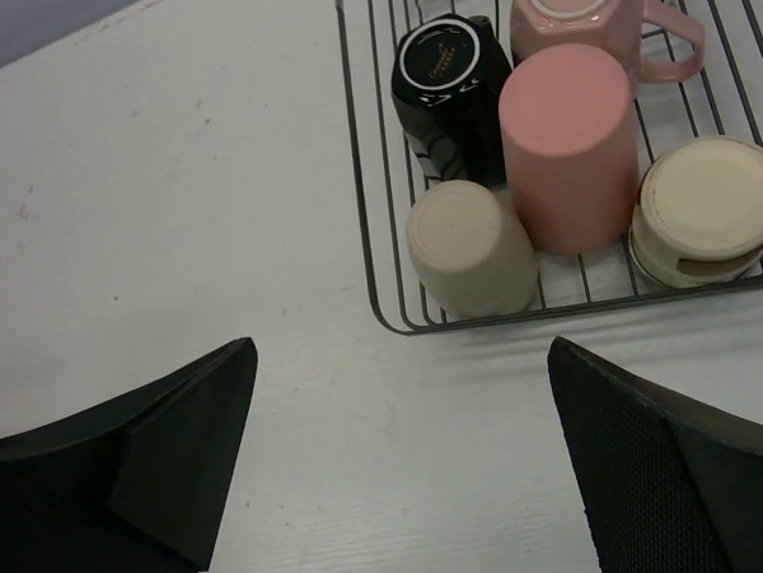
Suppose the gripper slides to the right. Is it moving away from the dish rack located at (x=388, y=0)? Return JSON.
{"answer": true}
So to get the dark mug located at (x=450, y=69) to the dish rack located at (x=388, y=0), are we moving it closer to the camera or farther from the camera? Return JSON.
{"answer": "farther"}
which way do i move the gripper sideways to line up with the dark mug located at (x=450, y=69)? Return JSON.
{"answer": "right"}
